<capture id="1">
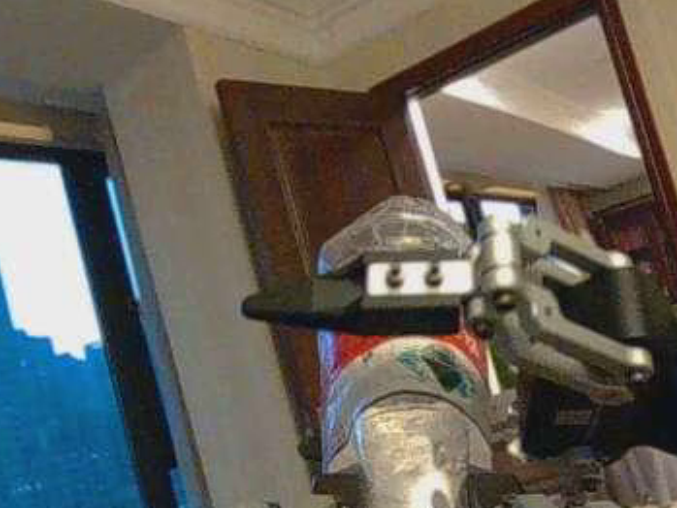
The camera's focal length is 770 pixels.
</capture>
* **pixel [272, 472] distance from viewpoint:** 7.4 feet
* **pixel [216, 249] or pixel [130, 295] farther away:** pixel [130, 295]
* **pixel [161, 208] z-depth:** 8.2 feet
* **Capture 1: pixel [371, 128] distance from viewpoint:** 8.7 feet
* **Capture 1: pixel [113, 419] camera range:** 8.6 feet
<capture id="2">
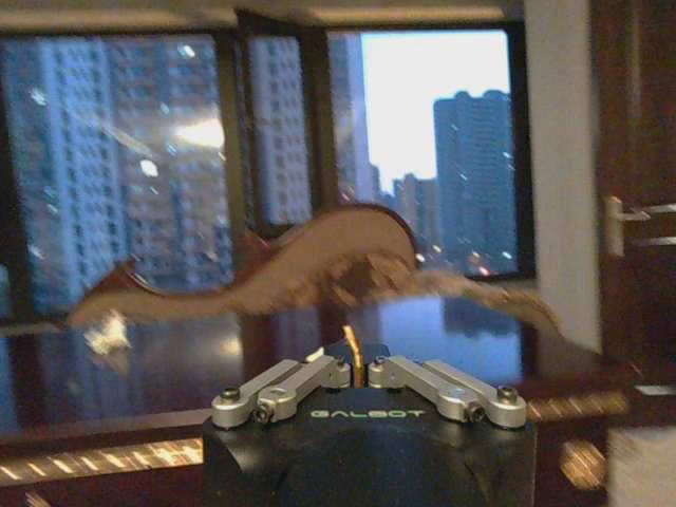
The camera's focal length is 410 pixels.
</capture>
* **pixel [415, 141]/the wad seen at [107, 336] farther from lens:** pixel [415, 141]
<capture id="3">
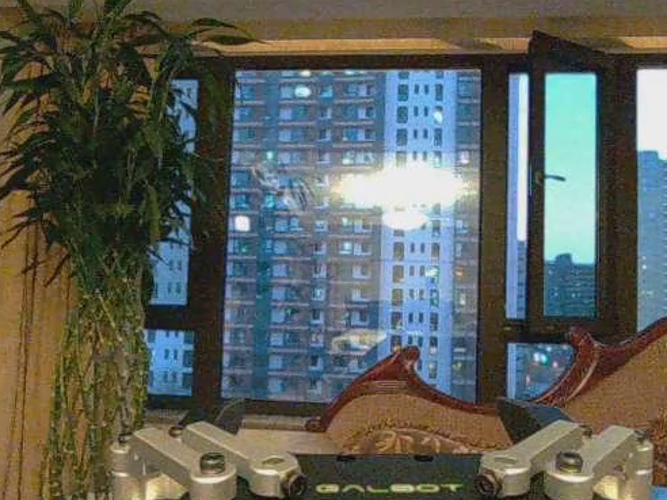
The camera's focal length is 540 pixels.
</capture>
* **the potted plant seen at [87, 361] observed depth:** 5.4 feet
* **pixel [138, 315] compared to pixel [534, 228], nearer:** pixel [138, 315]
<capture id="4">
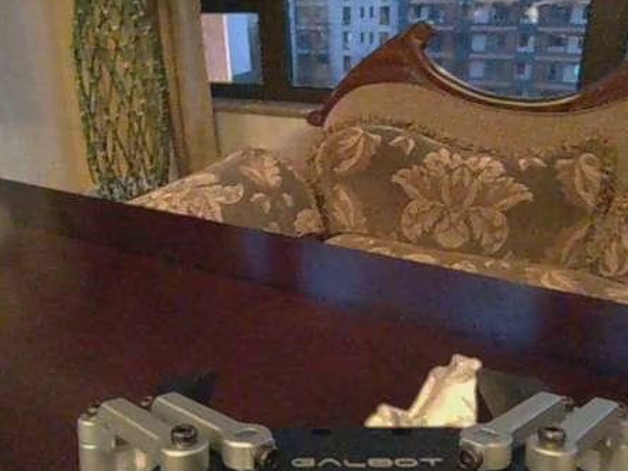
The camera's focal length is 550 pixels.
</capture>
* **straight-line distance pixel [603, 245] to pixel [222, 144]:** 6.6 feet
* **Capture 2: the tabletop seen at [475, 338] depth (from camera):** 1.7 feet
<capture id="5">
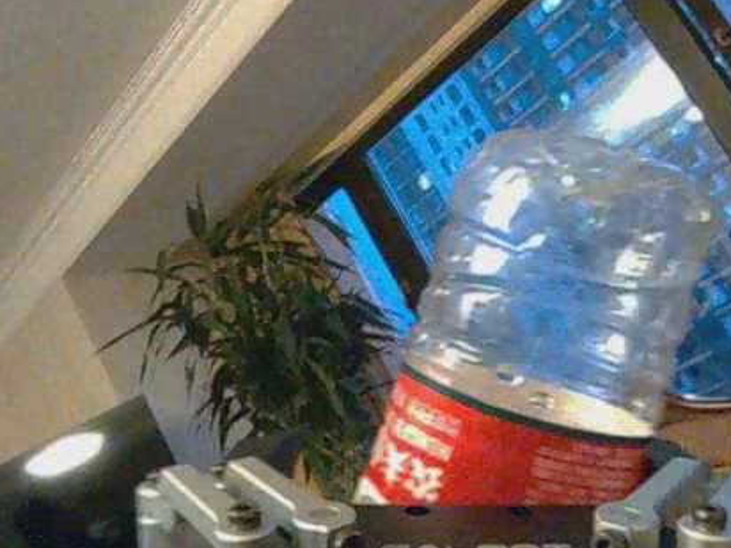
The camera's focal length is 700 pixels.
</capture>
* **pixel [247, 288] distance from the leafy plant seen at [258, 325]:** 0.6 feet
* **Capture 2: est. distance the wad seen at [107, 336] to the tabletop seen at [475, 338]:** 1.7 feet
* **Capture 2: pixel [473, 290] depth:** 4.2 feet
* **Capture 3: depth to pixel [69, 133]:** 5.2 feet
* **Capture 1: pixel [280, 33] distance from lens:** 9.0 feet
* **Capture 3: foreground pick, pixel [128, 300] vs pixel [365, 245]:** pixel [128, 300]
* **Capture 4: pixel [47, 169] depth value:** 8.1 feet
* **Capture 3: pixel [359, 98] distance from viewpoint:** 8.7 feet
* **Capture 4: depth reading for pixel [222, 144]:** 9.1 feet
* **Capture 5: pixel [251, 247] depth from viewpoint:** 7.9 feet
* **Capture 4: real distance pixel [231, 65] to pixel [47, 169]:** 3.2 feet
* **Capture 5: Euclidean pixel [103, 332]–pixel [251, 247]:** 2.6 feet
